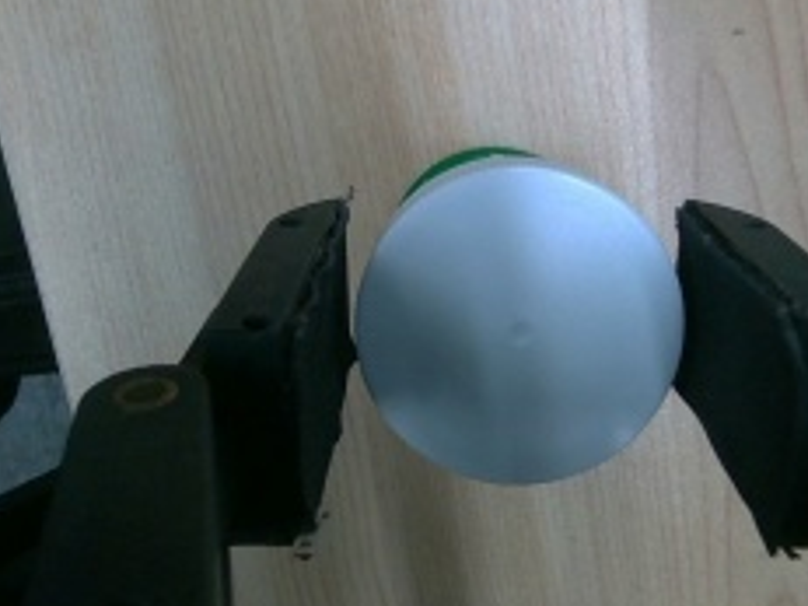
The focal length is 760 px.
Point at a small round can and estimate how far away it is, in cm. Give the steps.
Pixel: (519, 338)
Endpoints: (376, 253), (664, 397)
Span in the image = √((664 − 376)² + (397 − 253)²) = 322 px
True span ≈ 3.7 cm
Depth = focal length × true span ÷ span in the image = 760 × 3.7 ÷ 322 = 8.7 cm
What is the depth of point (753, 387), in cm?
7.8
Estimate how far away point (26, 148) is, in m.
0.14
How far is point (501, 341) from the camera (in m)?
0.09
